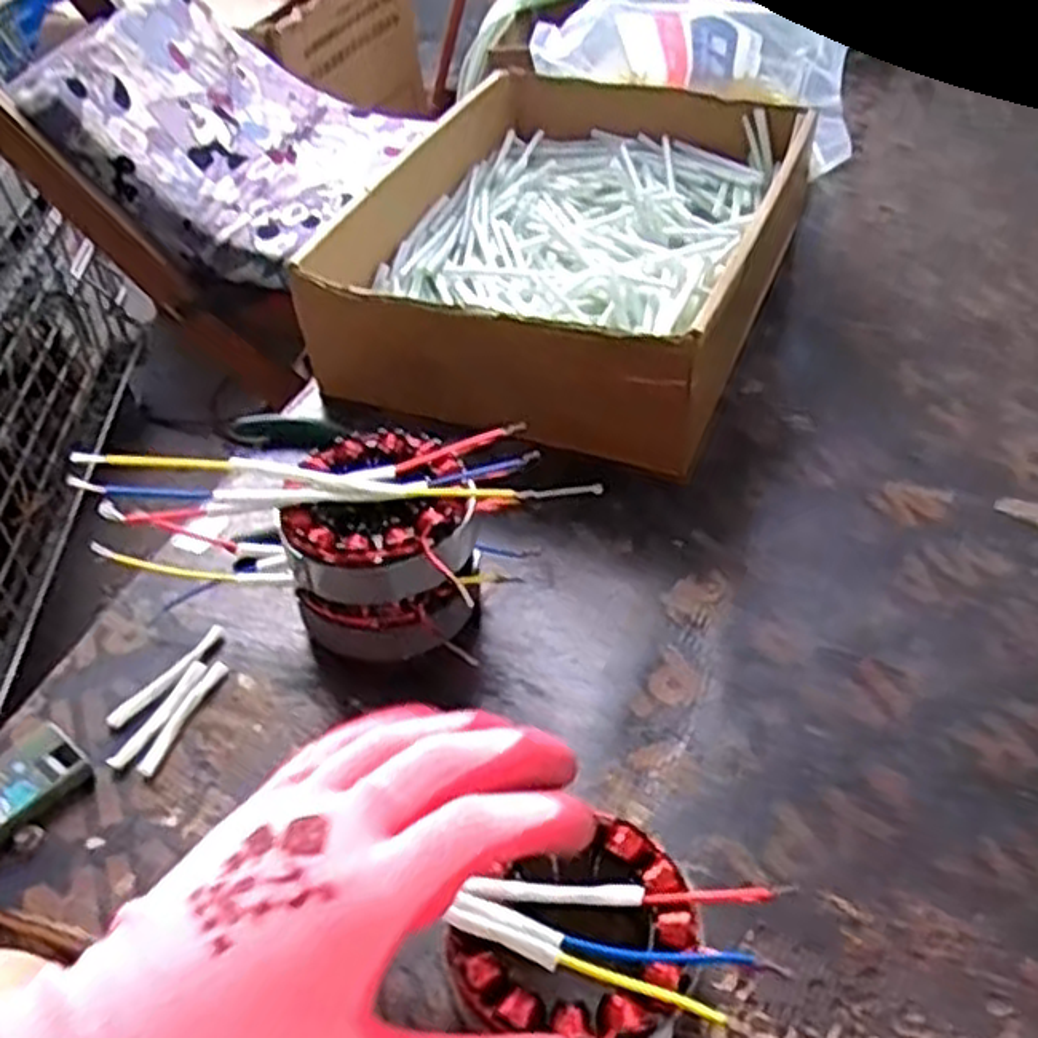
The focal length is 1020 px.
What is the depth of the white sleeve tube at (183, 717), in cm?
46.0
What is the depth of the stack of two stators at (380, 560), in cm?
47.9
